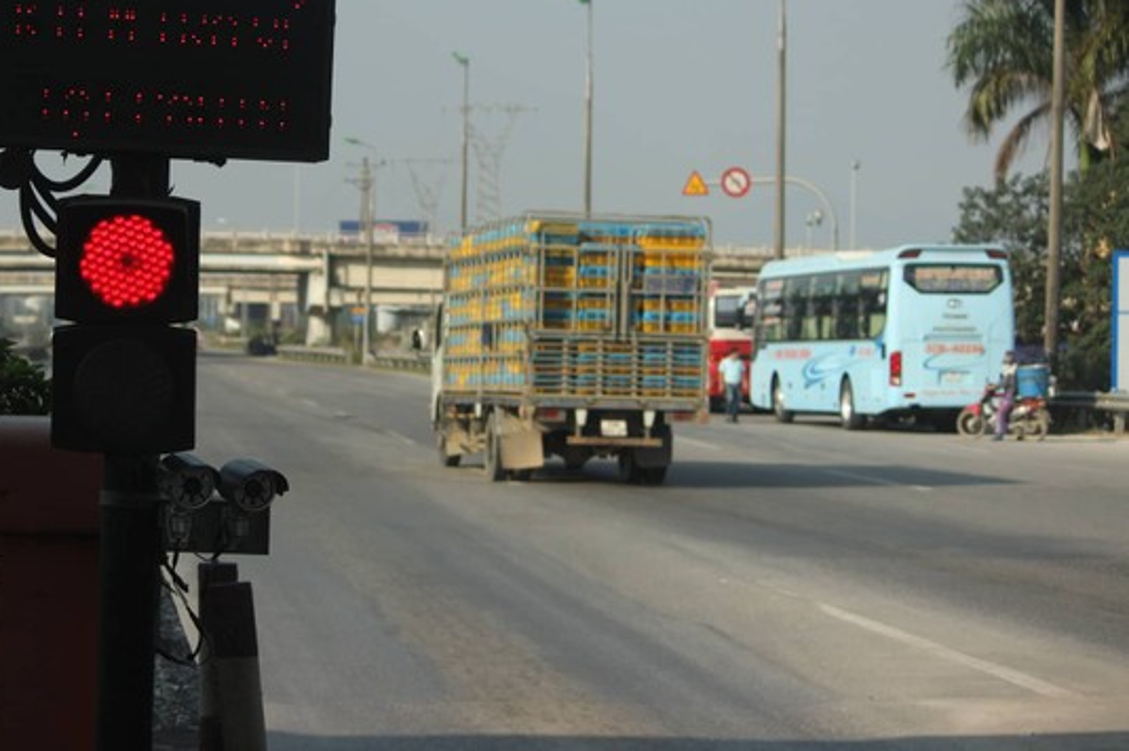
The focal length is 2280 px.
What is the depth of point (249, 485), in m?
6.582
